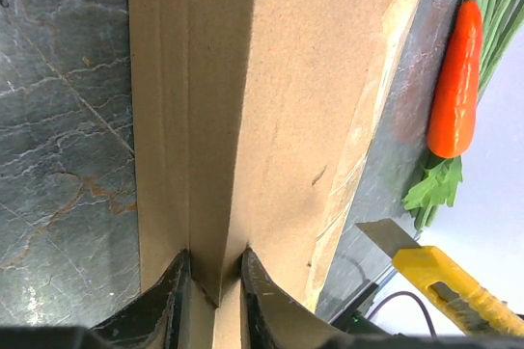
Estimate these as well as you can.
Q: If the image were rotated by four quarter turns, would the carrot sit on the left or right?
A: right
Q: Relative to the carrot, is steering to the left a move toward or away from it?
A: away from
